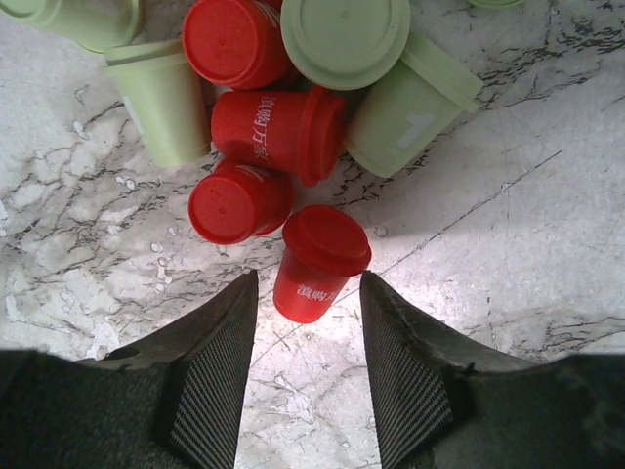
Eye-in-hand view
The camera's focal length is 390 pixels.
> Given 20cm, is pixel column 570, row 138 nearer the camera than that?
Yep.
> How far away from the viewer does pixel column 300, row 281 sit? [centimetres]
Roughly 14.6cm.
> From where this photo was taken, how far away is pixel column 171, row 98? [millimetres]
Roughly 136mm.
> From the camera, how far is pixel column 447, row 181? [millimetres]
Roughly 157mm.
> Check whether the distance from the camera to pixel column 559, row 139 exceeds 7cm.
Yep.
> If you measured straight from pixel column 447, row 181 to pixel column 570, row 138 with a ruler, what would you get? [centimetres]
Roughly 4.7cm.
